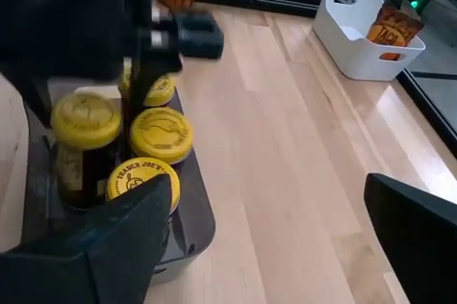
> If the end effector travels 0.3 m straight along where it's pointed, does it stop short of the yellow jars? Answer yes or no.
No
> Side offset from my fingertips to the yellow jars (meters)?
0.071 m left
